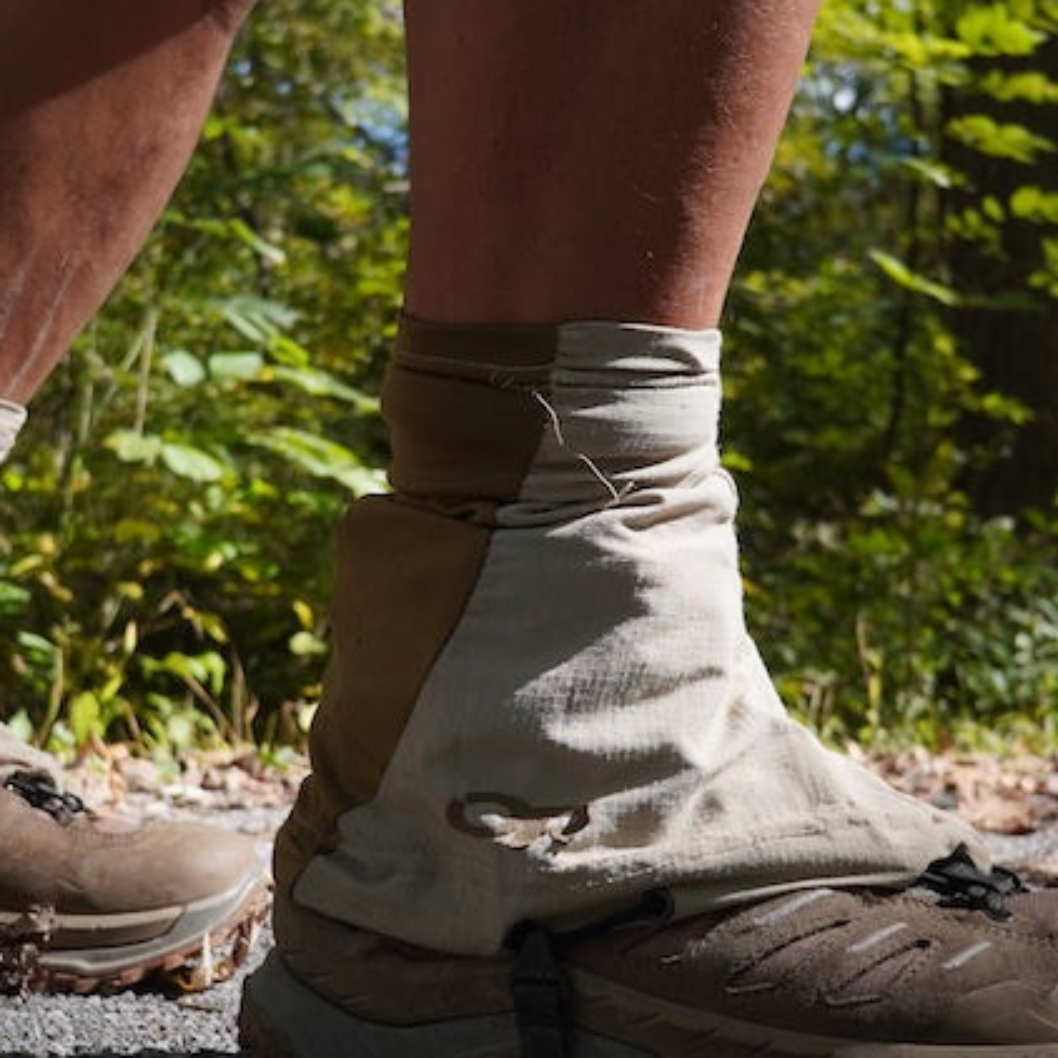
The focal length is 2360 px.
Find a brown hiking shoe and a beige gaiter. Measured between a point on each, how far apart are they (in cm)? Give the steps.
Brown hiking shoe: pixel (803, 1021), depth ≈ 63.6 cm
Beige gaiter: pixel (560, 663), depth ≈ 66.2 cm
Offset in the image plane ≈ 11.5 cm
Depth offset = 66.2 − 63.6 = 2.6 cm
Total distance = √(offset in the image plane² + depth offset²) = √(11.5² + 2.6²) = 11.8 cm
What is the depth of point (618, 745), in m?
0.66
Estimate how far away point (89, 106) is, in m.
0.86
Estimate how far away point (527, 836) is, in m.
0.66
